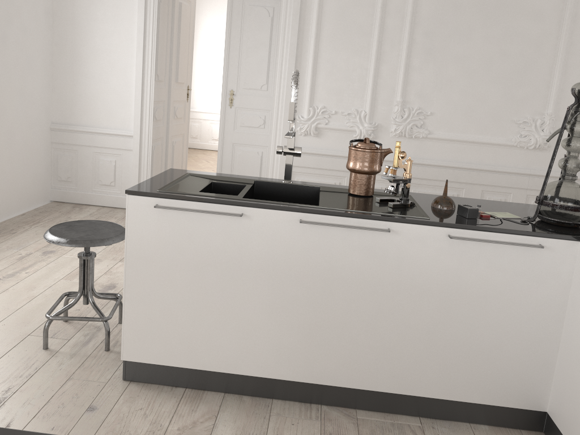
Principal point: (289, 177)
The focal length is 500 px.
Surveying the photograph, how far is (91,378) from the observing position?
227cm

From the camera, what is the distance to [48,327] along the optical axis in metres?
2.46

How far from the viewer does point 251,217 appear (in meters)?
2.10

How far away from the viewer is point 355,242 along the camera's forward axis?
2089 mm

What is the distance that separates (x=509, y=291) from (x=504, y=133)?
311 cm

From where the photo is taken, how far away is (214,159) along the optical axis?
9.16 meters

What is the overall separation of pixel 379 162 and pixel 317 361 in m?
0.96

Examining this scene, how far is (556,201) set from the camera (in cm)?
214

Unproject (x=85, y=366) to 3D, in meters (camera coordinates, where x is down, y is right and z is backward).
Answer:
(0.89, -0.96, -2.36)

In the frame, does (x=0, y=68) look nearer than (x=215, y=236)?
No

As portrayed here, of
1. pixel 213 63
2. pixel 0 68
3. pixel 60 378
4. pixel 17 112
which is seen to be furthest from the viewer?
pixel 213 63

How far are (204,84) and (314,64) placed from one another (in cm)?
574

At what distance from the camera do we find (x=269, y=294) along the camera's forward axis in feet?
7.06

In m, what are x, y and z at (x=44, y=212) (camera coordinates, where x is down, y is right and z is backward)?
(0.33, -2.37, -4.83)

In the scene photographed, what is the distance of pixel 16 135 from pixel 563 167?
4389 millimetres

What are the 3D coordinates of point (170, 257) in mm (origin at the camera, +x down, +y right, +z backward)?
(345, -516, -2158)

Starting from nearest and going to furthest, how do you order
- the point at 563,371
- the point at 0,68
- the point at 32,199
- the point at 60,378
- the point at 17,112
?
the point at 563,371, the point at 60,378, the point at 0,68, the point at 17,112, the point at 32,199

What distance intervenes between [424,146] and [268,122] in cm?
170

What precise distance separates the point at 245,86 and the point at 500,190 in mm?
2843

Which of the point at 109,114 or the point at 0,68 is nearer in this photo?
the point at 0,68

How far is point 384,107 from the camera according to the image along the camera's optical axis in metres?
4.86

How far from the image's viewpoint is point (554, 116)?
15.6 feet

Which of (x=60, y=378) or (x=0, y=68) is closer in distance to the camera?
(x=60, y=378)
